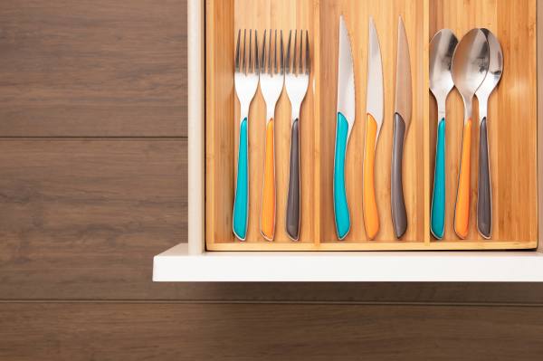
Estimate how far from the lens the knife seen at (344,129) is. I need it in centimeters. 79.5 cm.
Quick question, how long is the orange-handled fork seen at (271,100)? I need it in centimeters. 20.9 cm.
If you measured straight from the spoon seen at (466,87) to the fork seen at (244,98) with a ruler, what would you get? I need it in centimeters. 22.1 cm.
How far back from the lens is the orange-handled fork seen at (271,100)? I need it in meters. 0.803 m.
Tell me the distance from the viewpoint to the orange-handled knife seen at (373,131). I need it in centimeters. 79.8 cm.
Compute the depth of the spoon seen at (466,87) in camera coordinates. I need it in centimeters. 78.9 cm.
